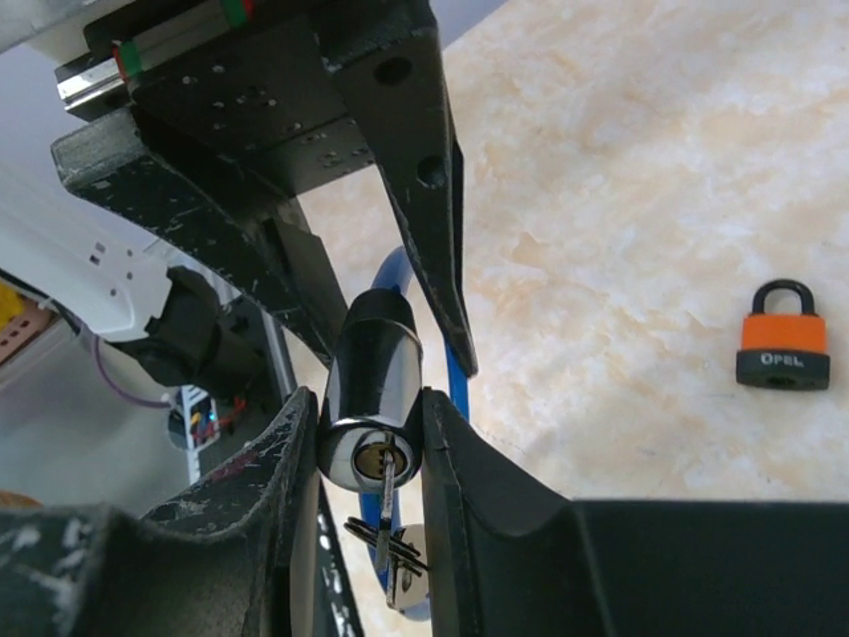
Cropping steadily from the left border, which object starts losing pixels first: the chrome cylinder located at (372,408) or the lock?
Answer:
The chrome cylinder.
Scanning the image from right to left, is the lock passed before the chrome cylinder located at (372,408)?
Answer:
Yes.
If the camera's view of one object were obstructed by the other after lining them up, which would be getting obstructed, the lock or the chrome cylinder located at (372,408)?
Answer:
The lock.
